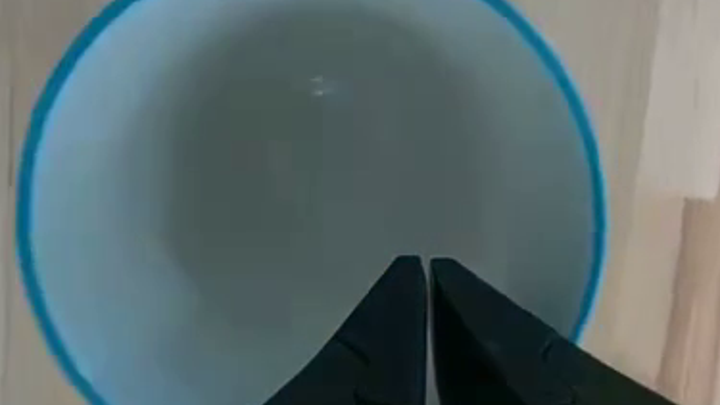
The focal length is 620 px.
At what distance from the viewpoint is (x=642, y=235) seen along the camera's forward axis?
25.0 centimetres

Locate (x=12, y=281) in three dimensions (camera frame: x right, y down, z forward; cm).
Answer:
(-13.5, 3.0, 24.7)

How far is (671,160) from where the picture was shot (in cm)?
24.5

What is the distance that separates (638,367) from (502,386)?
0.220 metres

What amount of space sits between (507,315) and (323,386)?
3.0cm

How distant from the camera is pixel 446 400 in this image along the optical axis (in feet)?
0.311

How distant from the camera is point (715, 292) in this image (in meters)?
0.254

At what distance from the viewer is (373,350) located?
0.235 feet

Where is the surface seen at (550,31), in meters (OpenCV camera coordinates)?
(0.073, -0.066, 0.236)

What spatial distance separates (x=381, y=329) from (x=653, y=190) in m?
0.206

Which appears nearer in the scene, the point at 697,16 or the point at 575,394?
the point at 575,394

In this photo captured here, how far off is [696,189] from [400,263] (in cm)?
19.5

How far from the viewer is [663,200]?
0.248 m

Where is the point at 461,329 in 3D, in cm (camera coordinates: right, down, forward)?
(1.4, 1.7, 8.3)

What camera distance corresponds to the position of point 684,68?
9.41 inches

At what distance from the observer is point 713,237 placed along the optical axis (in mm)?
251

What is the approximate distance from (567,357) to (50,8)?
22.8cm

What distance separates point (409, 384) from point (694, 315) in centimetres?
23.5

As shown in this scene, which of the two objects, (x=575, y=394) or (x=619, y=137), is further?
(x=619, y=137)

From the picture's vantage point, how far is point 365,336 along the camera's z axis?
2.95 inches
